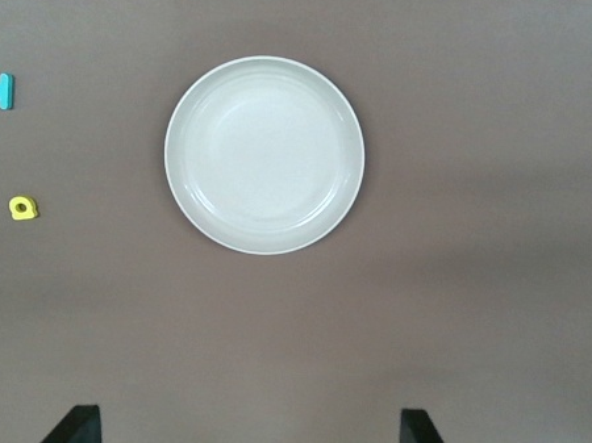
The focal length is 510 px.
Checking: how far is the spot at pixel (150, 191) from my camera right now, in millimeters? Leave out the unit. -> 539
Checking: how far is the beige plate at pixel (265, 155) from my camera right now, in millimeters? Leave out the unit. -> 527
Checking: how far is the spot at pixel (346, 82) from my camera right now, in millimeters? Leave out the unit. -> 510
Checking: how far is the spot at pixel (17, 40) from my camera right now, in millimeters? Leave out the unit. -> 493
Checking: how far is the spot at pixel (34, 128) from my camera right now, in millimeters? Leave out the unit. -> 518
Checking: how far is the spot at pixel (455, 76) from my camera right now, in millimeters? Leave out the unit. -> 511
